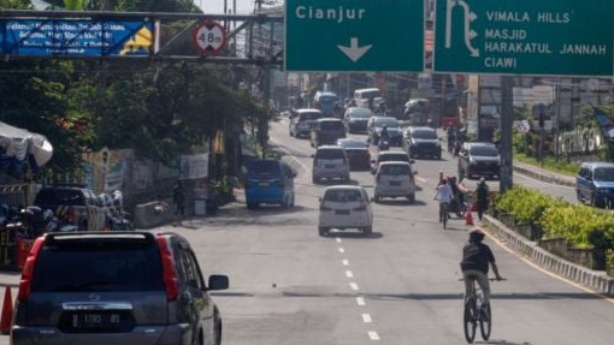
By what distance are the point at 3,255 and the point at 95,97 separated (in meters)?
23.7

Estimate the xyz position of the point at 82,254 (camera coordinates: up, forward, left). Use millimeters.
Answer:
(-767, 13530, 2104)

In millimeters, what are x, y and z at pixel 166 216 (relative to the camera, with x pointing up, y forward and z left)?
(-1774, 57428, 5582)

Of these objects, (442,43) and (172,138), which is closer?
(442,43)

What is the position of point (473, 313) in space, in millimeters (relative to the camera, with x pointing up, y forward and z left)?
(-2053, 20945, -2430)

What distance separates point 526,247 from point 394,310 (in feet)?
53.7

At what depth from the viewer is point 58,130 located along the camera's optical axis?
149 ft

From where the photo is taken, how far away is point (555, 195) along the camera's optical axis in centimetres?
6575

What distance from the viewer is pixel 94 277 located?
1348 cm

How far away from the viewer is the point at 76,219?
40.2 meters

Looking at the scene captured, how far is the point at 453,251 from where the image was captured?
4351cm

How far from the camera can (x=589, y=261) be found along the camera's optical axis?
1384 inches

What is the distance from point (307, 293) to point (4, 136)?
9124 mm

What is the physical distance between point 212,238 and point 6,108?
852cm

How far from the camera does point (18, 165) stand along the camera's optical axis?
38.9m

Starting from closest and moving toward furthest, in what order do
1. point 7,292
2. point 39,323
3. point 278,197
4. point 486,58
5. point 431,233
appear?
point 39,323
point 7,292
point 486,58
point 431,233
point 278,197

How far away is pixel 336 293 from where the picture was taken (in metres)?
30.8

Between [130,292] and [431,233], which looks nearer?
[130,292]

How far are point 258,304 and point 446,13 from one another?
10.4m

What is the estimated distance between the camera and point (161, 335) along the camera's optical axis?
13260 millimetres

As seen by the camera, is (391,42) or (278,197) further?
(278,197)

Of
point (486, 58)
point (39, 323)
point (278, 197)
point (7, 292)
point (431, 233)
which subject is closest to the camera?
point (39, 323)

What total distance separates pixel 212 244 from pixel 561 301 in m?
18.3
